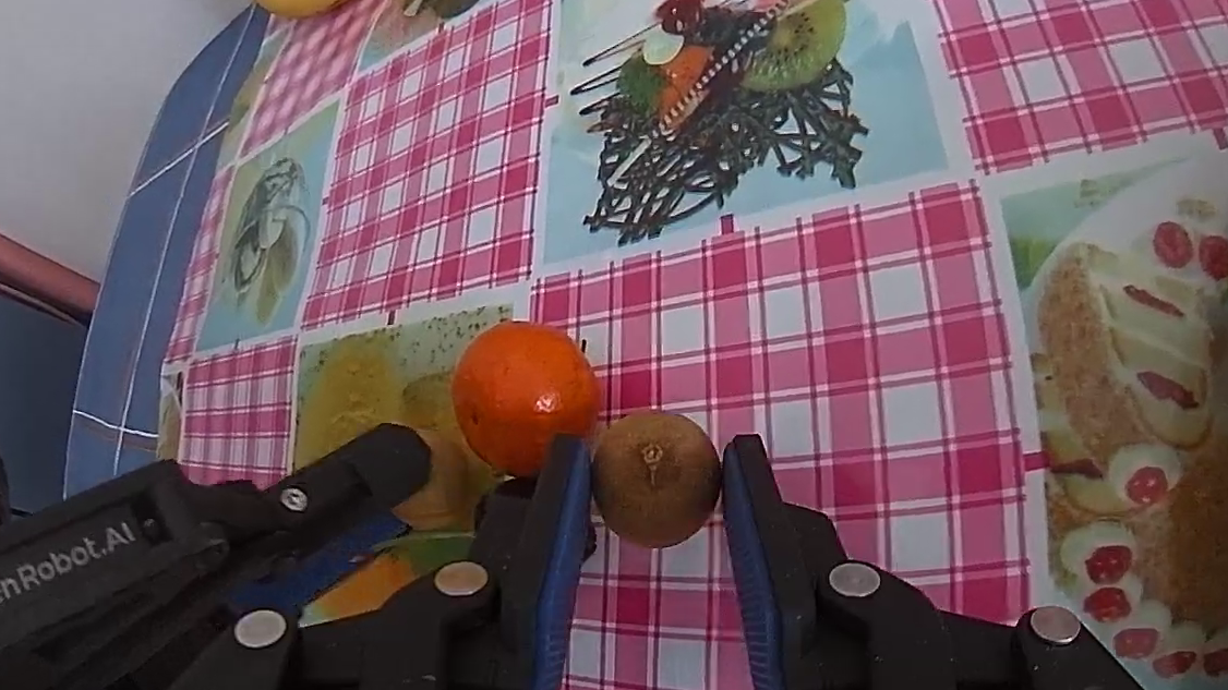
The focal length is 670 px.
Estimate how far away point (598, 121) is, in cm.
20.2
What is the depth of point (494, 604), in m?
0.074
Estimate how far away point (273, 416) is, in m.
0.244
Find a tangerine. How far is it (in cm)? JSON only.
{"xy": [524, 385], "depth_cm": 14.6}
